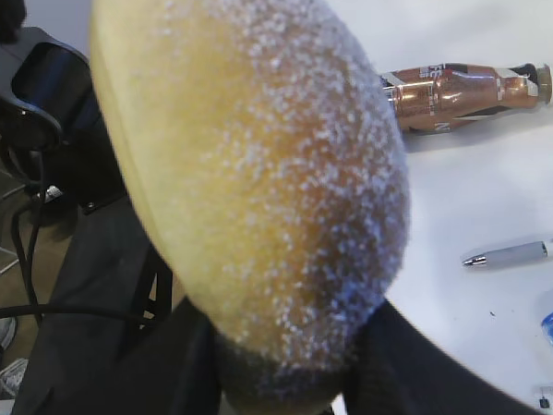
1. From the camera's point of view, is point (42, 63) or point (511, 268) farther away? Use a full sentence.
As for point (511, 268) and point (42, 63), the farther away is point (42, 63).
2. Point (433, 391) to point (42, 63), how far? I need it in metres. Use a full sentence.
As the crow flies, point (433, 391) to point (42, 63) is 0.434 metres.
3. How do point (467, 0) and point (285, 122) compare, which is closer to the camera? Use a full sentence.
Comparing point (467, 0) with point (285, 122), the nearer to the camera is point (285, 122).
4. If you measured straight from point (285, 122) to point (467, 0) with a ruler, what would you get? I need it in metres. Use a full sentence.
Point (285, 122) and point (467, 0) sit about 0.524 metres from each other.
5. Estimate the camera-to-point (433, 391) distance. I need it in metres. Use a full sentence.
The camera is separated from point (433, 391) by 0.068 metres.
